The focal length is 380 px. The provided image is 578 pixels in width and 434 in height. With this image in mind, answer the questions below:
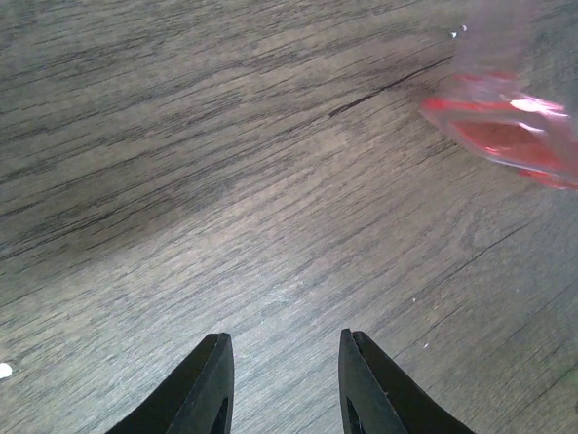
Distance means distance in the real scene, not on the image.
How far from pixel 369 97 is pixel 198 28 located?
0.079 metres

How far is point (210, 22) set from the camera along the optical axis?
0.140 m

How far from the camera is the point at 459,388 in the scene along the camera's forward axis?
216 millimetres

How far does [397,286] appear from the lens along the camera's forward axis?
18.9cm

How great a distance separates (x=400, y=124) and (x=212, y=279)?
111 mm

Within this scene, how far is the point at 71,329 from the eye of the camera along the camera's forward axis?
131 mm

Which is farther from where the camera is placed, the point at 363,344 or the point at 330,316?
the point at 330,316

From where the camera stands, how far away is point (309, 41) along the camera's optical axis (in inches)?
6.17

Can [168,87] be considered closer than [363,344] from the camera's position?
No

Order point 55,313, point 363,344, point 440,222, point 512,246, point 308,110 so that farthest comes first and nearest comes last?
1. point 512,246
2. point 440,222
3. point 308,110
4. point 55,313
5. point 363,344

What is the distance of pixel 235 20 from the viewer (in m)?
0.143

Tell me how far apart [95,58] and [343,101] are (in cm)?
9.8

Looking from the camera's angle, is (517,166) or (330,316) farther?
(517,166)

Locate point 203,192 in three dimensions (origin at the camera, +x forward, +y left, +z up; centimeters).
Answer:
(14.5, 3.3, 0.9)

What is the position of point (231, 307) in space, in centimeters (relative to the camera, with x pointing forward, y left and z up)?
(15.5, 2.3, -3.7)

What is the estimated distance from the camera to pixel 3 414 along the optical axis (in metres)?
0.125

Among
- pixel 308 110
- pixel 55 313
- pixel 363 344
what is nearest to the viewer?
pixel 363 344

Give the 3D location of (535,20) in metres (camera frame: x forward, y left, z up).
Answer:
(0.211, -0.137, 0.109)

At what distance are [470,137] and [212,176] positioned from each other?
0.136 m

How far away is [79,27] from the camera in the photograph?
123mm

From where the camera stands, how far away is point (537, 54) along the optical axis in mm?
214

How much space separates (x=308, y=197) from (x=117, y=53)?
0.089 m

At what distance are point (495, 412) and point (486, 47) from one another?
0.692 ft
